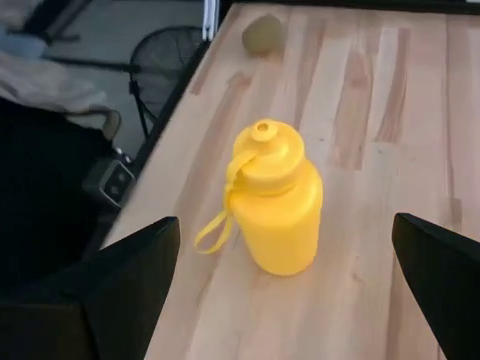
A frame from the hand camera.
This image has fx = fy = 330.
Input: If a robot cleared objects in order of distance from the camera, nearest first, would the kiwi at pixel column 263, row 34 be cleared before the bottle at pixel column 272, row 199?
Output: no
Input: Tearing strips off a print of this image starting at its bottom, which of the kiwi at pixel column 263, row 34 or the bottle at pixel column 272, row 199 is torn away first?
Output: the bottle
Input: To drag a selection box from the center of the bottle at pixel column 272, row 199 to the center of the kiwi at pixel column 263, row 34 in top-origin pixel coordinates, would the y displacement be negative or positive?
Output: negative
Input: If this were one lens of a stereo pair, which would show the larger disparity between left and right images: the bottle at pixel column 272, row 199 or the kiwi at pixel column 263, row 34?
Output: the bottle
